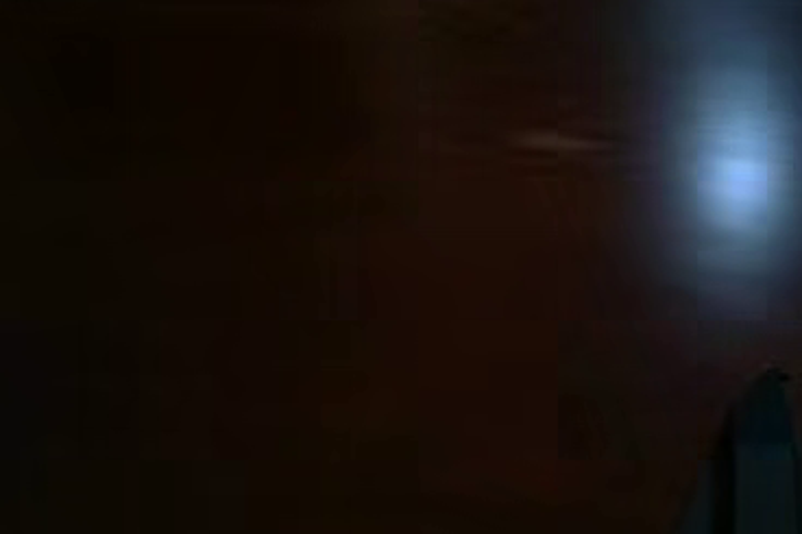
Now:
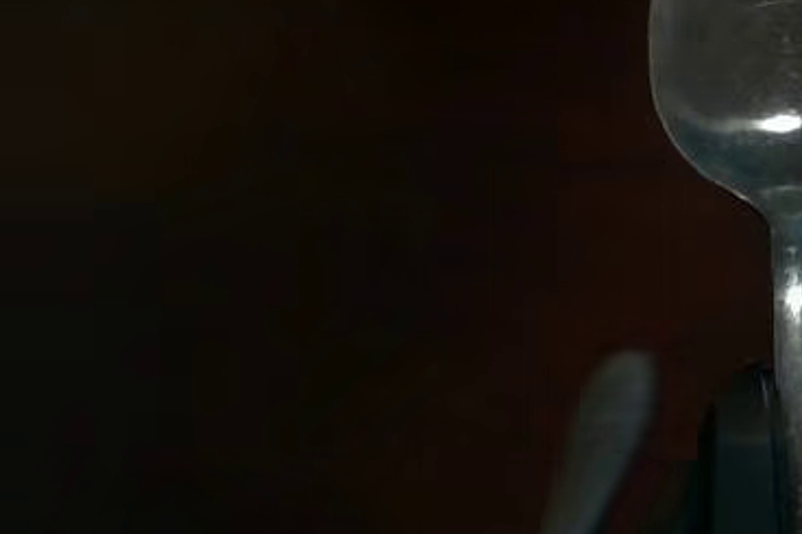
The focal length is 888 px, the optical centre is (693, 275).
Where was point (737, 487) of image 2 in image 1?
on the gripper
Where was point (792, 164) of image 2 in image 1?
moved
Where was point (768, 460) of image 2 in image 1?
on the gripper
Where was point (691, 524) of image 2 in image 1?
on the gripper
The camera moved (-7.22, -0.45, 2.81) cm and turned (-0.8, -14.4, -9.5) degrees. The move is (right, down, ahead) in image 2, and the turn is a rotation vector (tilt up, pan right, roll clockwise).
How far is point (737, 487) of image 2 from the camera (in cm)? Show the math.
Match in image 1: it moves with the camera, so can't triangulate
Depth by eye ≈ 8.2 cm
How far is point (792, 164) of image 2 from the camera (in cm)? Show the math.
Match in image 1: it moved, so can't triangulate
Depth by eye ≈ 12.3 cm
